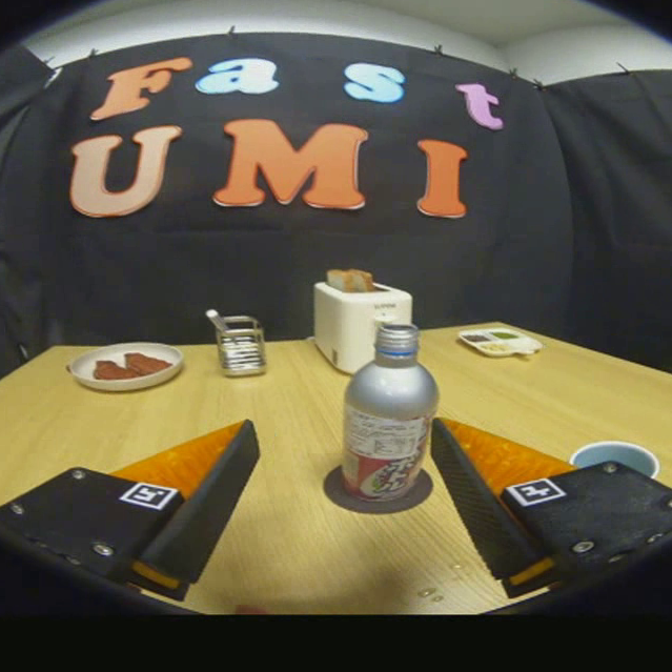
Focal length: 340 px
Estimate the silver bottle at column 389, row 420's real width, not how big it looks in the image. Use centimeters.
5.8
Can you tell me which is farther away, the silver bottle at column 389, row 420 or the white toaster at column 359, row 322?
white toaster
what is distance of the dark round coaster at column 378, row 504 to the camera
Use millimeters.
221
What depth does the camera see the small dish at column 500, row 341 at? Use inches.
23.3
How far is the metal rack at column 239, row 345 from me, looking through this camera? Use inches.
18.4
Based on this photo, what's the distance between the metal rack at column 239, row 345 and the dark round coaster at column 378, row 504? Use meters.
0.317
